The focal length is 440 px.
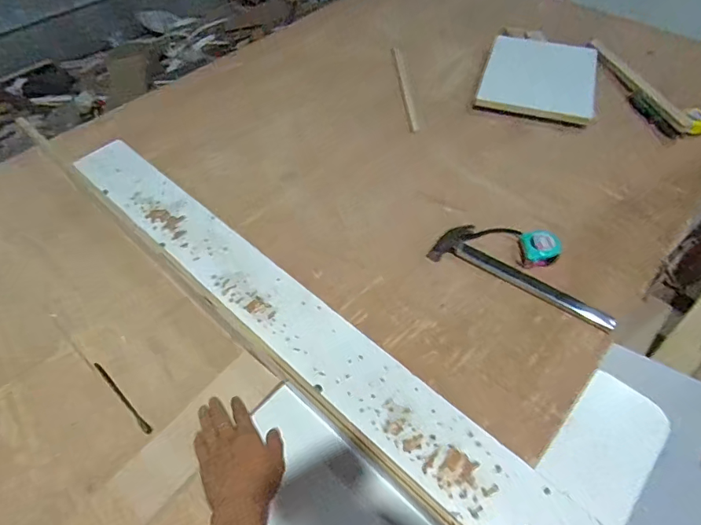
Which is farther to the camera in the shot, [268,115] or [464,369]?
[268,115]

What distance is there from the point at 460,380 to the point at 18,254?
2.766 ft

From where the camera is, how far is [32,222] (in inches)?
34.98

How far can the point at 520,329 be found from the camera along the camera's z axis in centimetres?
72.6

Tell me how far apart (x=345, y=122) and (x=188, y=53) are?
6.298 ft

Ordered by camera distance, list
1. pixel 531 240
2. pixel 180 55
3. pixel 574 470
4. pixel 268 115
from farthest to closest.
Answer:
1. pixel 180 55
2. pixel 268 115
3. pixel 531 240
4. pixel 574 470

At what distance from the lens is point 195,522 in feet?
1.896

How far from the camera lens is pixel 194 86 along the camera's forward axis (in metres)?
1.179

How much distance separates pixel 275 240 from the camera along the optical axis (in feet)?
2.774

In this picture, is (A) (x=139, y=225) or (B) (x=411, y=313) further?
(A) (x=139, y=225)

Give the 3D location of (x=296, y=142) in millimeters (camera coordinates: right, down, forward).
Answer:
(-130, -289, 1064)

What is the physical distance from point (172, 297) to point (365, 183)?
455 millimetres

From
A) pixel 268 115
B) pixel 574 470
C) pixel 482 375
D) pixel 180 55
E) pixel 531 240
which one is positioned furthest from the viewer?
pixel 180 55

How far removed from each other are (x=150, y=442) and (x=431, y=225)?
615 millimetres

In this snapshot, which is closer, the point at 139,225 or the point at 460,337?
the point at 460,337

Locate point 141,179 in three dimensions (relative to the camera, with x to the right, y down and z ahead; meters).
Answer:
(-0.445, -0.176, 0.938)

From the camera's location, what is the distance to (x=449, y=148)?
0.990 metres

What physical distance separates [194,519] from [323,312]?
0.338 m

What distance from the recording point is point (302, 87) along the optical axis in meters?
1.190

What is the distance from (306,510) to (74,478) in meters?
0.325

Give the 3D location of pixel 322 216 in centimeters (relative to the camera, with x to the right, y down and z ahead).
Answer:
(-5.6, -9.2, 88.8)

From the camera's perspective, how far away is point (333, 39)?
128.5 centimetres

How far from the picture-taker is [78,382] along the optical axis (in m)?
0.680
